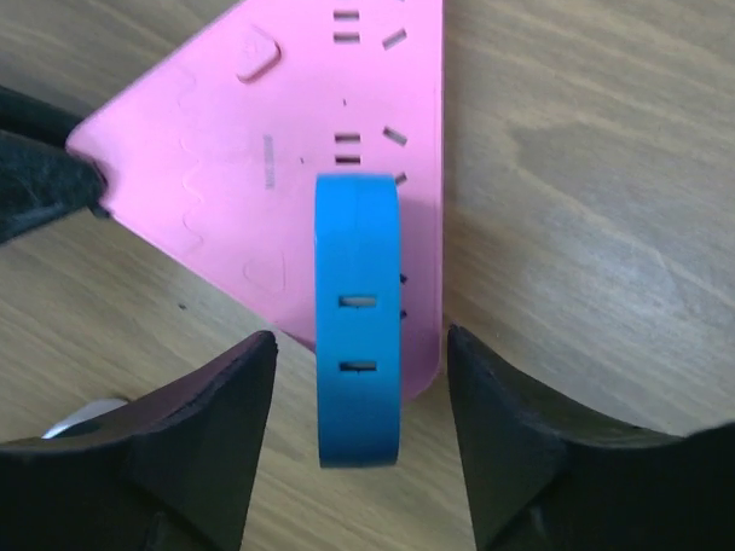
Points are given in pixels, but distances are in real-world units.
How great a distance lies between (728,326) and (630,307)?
0.032 meters

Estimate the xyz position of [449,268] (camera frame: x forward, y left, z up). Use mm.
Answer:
(175, -30, 2)

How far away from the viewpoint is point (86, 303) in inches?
8.30

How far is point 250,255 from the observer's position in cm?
14.8

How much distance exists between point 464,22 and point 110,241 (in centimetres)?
16.6

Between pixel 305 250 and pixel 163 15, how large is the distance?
0.119 m

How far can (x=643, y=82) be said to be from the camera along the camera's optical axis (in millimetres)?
154

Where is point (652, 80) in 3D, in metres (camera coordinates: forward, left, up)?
(0.153, -0.093, 0.064)

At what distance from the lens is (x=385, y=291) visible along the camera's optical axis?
0.360 feet

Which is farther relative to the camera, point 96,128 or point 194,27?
point 194,27

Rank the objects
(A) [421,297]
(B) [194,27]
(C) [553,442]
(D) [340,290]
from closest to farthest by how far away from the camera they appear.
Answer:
(C) [553,442] < (D) [340,290] < (A) [421,297] < (B) [194,27]

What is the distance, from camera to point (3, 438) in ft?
0.757

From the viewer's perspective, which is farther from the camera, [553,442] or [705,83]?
[705,83]

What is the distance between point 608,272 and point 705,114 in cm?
5.9

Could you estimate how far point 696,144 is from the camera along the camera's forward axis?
6.00 inches

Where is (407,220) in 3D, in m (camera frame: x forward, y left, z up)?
(0.143, -0.012, 0.016)

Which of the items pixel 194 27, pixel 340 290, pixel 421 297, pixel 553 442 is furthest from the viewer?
pixel 194 27

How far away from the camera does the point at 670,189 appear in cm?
15.6

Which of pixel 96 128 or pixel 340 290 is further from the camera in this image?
pixel 96 128

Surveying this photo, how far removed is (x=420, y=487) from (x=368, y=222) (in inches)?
4.92

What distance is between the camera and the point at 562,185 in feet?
0.535

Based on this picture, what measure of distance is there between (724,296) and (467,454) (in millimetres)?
110

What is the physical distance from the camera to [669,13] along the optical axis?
0.150 meters
